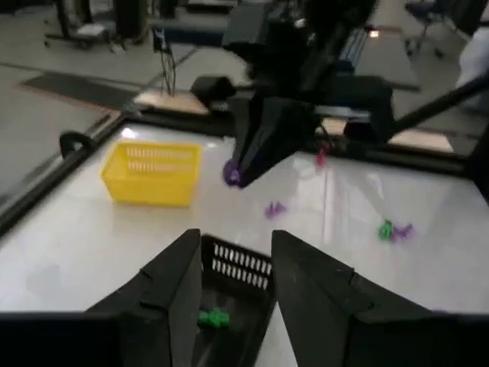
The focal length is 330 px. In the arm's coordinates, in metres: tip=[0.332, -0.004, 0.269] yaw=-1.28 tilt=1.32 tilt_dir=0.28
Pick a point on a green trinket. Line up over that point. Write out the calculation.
Green trinket: at (210, 318)
Spot straight below the gripper: below the picture
Error right in the picture ≈ 0.005 m
Error up in the picture ≈ 0.139 m
Picture right, in the arm's axes = (cos(yaw), sin(yaw)) = (cos(-1.28), sin(-1.28)) = (0.287, -0.958)
Picture up, in the arm's axes = (-sin(yaw), cos(yaw)) = (0.958, 0.287)
Move = error right × picture right + error up × picture up = 0.005 × (0.287, -0.958) + 0.139 × (0.958, 0.287) = (0.135, 0.035) m
Goal = tip + move = (0.332, -0.004) + (0.135, 0.035) = (0.467, 0.031) m
Length of the move = √(0.135² + 0.035²) = 0.139 m
Lined up before the move (within 0.02 m)? 0.139 ≥ 0.02, so no
